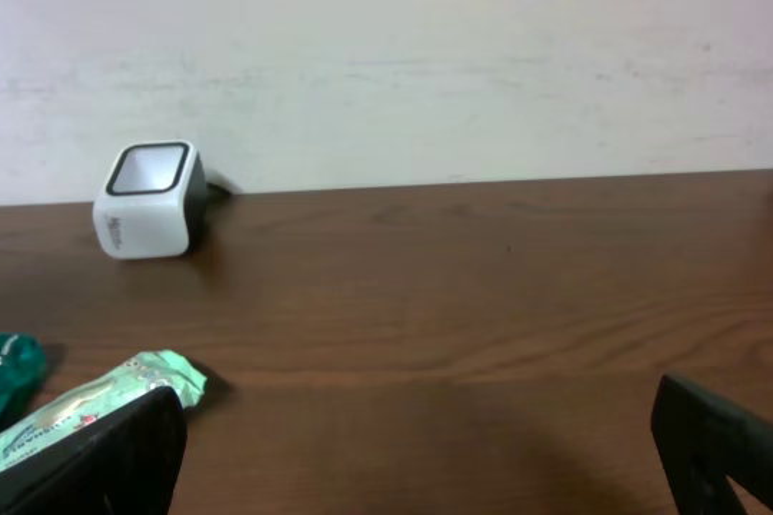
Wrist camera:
The gap from the gripper tips to the white barcode scanner at pixel column 149, row 205 is around 425mm.
The left/right gap between the gripper fingers and the snack packet at pixel column 156, row 369 measures 157mm to the left.
